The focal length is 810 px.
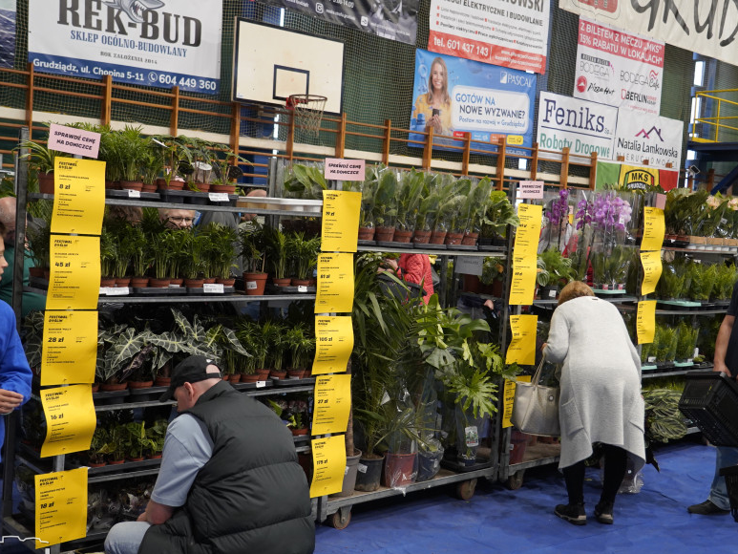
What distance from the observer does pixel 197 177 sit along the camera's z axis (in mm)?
3684

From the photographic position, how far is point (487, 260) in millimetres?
5141

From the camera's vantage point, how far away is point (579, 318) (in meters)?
4.58

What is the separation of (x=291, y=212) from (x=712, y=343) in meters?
4.14

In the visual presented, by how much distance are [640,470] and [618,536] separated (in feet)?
2.08

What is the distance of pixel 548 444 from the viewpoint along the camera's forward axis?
18.4 feet

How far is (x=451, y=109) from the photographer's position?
10.7m

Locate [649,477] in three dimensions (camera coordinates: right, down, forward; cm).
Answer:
(193, 137, 550)

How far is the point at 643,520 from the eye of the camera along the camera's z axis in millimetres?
4706

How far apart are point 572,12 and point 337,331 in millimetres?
8961

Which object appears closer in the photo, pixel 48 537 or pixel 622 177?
pixel 48 537

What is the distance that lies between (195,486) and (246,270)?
1647 mm

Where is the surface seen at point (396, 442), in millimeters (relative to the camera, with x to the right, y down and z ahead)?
(154, 921, 4484)

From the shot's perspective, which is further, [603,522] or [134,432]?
[603,522]

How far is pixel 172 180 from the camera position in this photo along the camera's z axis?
356cm

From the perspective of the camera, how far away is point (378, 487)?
4460mm

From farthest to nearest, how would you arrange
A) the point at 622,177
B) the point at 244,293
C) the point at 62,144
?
the point at 622,177 > the point at 244,293 > the point at 62,144

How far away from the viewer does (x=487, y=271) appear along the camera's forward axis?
5.13 m

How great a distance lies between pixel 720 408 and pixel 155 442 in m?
3.04

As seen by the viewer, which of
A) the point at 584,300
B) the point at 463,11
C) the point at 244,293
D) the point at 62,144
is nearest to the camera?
the point at 62,144

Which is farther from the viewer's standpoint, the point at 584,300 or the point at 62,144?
the point at 584,300

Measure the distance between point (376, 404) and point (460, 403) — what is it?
571 mm

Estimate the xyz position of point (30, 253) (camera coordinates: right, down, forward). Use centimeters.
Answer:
(-151, -10, 361)
